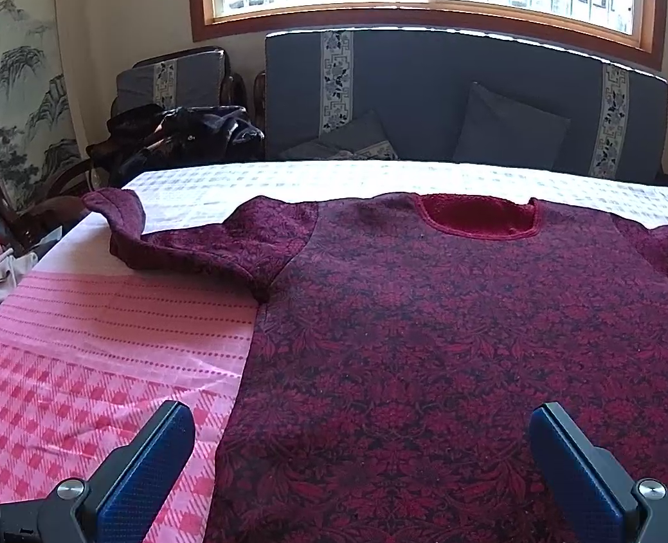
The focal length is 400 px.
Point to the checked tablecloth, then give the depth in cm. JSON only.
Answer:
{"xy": [55, 373], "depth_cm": 28.9}

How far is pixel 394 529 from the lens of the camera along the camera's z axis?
0.555ft

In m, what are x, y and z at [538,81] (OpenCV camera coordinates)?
(0.684, -0.659, 1.104)

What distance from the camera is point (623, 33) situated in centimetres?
113.4

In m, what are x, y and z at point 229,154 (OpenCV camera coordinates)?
(-0.296, -0.327, 1.048)

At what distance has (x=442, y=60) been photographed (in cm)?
116.9

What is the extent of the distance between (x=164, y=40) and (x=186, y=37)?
117mm

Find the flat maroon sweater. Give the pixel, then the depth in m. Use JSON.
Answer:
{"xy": [461, 367], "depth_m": 0.259}

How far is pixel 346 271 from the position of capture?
1.195ft

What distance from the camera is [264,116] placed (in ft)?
4.603

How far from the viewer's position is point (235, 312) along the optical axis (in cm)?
34.9

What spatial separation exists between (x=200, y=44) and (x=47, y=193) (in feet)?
2.892

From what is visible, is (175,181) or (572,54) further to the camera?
(572,54)

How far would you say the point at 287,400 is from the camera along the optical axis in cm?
25.1

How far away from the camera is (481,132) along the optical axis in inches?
45.89

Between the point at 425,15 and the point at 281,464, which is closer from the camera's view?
the point at 281,464

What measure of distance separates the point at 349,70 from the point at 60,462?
1.374 metres

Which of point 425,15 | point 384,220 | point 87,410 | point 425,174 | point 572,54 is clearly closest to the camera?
point 87,410

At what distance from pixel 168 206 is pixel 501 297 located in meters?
0.478
